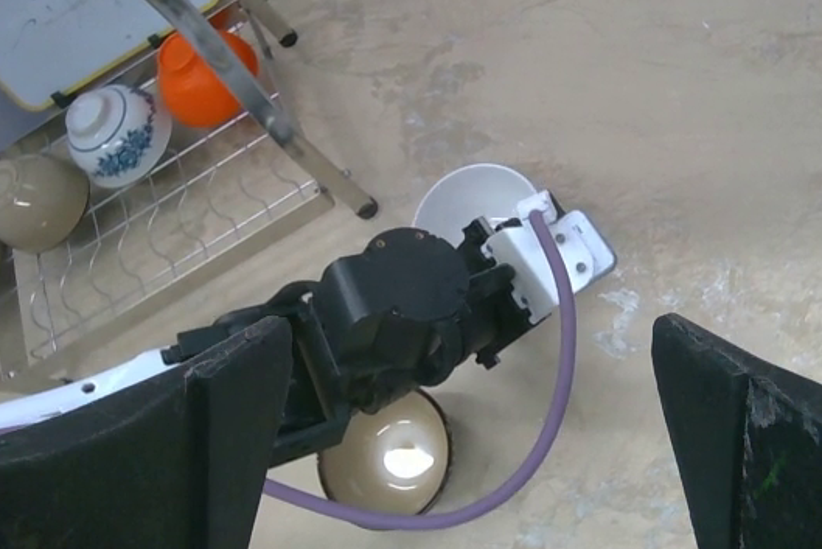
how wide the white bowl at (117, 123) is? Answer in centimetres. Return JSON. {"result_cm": 10.5}
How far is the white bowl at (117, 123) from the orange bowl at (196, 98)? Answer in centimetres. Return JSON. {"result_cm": 8.7}
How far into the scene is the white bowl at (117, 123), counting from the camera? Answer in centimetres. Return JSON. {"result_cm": 61.6}
